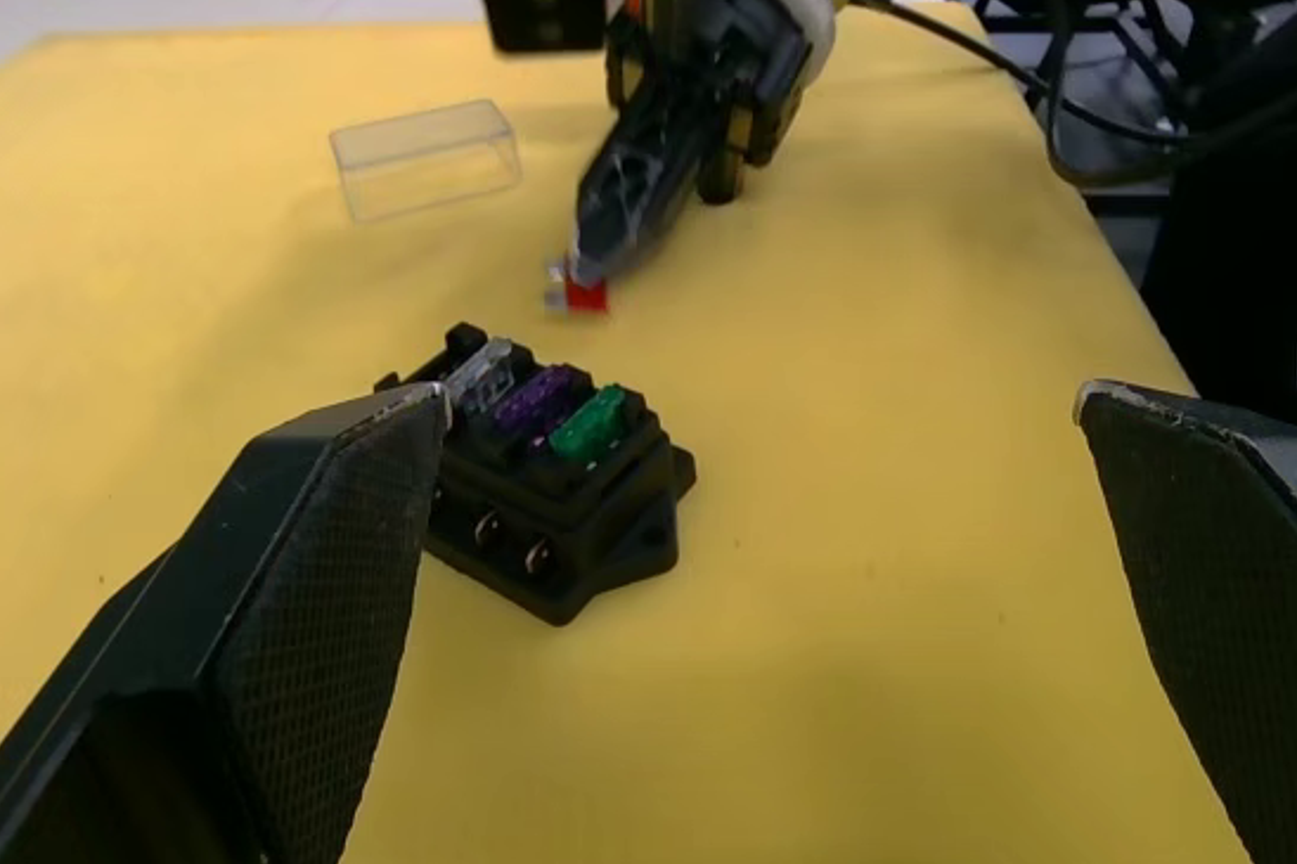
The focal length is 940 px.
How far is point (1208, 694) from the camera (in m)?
0.078
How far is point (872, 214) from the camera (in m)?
0.299
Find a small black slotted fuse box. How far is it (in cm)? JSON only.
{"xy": [564, 474], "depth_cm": 17.2}
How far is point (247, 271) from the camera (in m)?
0.288
